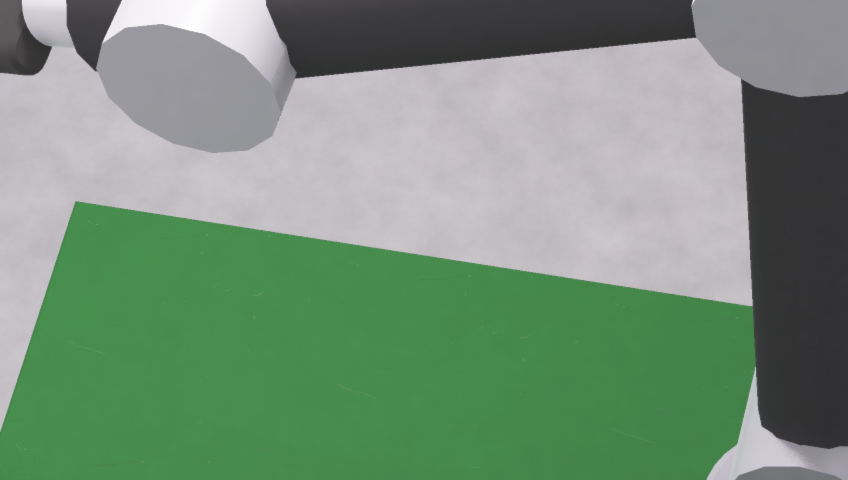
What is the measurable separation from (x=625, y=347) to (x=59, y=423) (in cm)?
36.5

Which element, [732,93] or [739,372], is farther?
[732,93]

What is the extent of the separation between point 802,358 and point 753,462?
0.100m

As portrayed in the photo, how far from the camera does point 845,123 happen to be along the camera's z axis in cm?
114.3

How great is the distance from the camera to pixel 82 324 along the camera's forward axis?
1587 millimetres

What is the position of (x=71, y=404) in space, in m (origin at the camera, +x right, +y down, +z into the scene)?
(-0.223, 0.104, 1.552)

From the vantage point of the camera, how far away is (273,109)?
3.703ft

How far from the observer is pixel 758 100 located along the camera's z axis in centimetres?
114.8

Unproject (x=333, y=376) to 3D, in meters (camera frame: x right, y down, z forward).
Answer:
(-0.058, 0.087, 1.568)

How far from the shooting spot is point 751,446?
4.519ft

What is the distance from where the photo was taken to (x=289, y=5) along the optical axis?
1.119m

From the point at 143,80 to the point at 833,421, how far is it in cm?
43.9

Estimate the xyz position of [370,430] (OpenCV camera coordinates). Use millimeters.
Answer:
(-34, 120, 1545)

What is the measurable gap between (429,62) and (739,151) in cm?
145.3

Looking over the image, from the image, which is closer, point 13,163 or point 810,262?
point 810,262

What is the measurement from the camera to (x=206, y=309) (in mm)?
1596

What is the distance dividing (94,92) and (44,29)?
4.513ft

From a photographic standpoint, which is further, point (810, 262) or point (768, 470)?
point (768, 470)

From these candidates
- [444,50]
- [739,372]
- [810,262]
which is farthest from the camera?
[739,372]

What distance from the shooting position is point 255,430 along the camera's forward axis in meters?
1.543

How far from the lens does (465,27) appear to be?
1.108 meters

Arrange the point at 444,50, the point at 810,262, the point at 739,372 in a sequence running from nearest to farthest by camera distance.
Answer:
the point at 444,50 → the point at 810,262 → the point at 739,372

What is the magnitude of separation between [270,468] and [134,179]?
1.025 m
